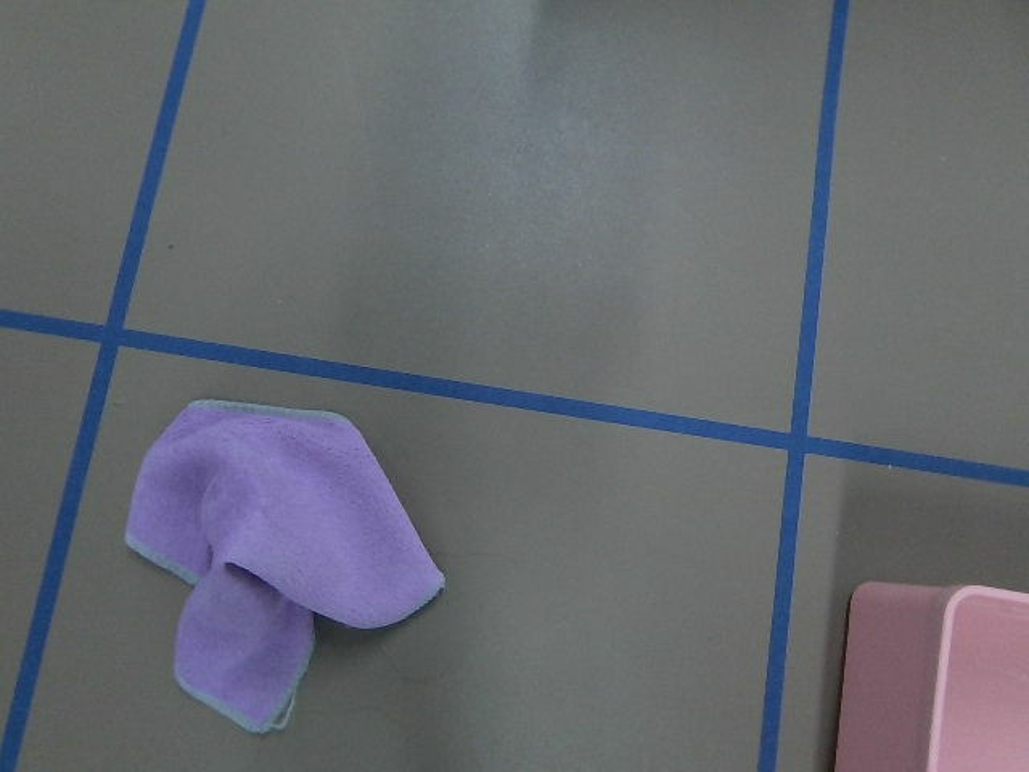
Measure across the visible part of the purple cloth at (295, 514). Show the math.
True size ≈ 12.2 cm
Endpoints: (183, 610), (370, 451)
Size in pixels = √((370 - 183)² + (610 - 451)²) = 245 px
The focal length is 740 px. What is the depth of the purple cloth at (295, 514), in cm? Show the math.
Depth = focal length · true size / size in pixels = 740 · 12.2 / 245 = 36.8 cm
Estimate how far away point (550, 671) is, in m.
0.412
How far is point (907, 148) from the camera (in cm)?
46.9
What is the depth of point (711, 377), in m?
0.441
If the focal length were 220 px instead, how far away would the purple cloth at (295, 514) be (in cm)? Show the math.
Depth = focal length · true size / size in pixels = 220 · 12.2 / 245 = 11.0 cm
